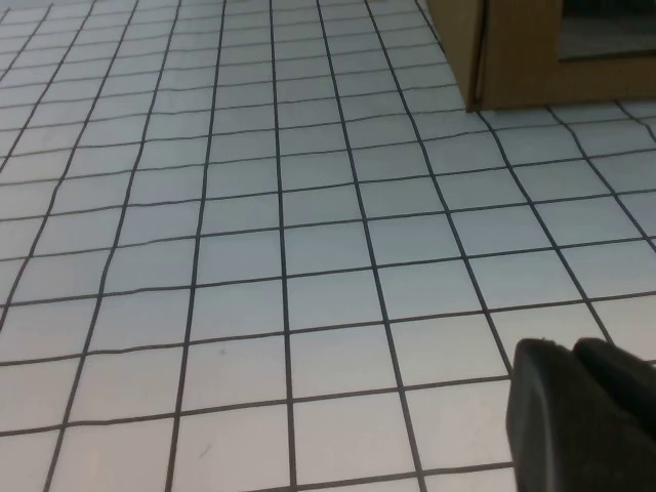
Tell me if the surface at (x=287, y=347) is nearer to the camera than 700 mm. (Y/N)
Y
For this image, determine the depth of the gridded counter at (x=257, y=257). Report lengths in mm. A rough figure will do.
336
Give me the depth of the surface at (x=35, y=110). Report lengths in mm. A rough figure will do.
482
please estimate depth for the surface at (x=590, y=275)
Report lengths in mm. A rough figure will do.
310
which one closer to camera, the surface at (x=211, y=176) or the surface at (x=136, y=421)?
surface at (x=136, y=421)
